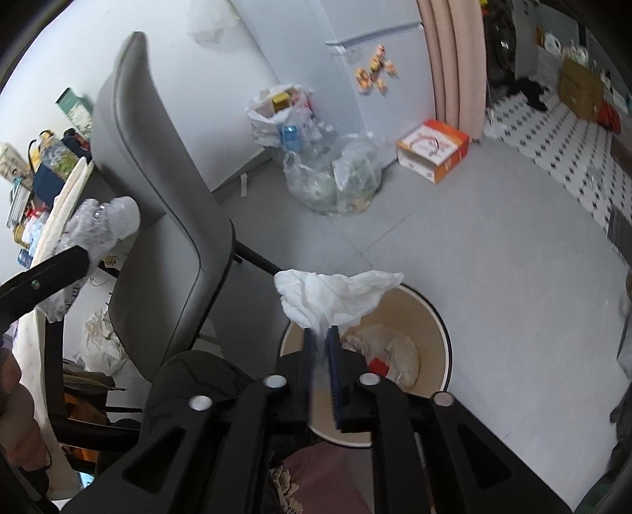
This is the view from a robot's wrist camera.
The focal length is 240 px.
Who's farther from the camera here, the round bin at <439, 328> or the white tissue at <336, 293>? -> the round bin
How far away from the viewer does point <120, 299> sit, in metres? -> ~0.53 m
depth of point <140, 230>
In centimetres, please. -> ~63 cm
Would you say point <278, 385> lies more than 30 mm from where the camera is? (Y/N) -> Y
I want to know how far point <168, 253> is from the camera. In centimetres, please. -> ~51 cm
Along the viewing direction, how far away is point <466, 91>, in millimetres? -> ~608 mm
